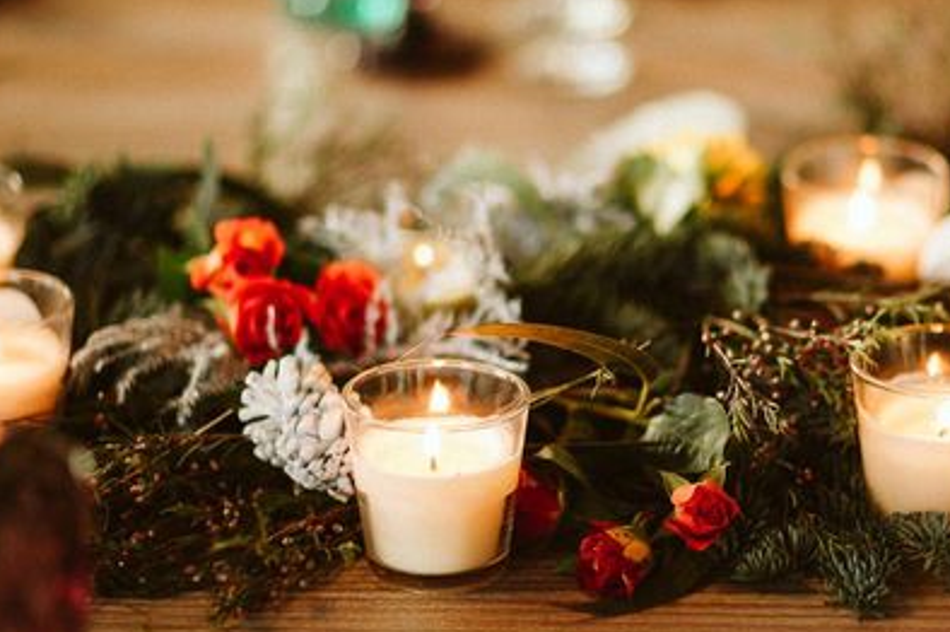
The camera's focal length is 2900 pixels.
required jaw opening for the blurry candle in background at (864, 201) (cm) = 6
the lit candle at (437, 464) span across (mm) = 54
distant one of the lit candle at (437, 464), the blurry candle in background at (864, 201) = blurry candle in background
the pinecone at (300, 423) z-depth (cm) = 94
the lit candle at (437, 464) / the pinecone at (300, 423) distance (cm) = 5
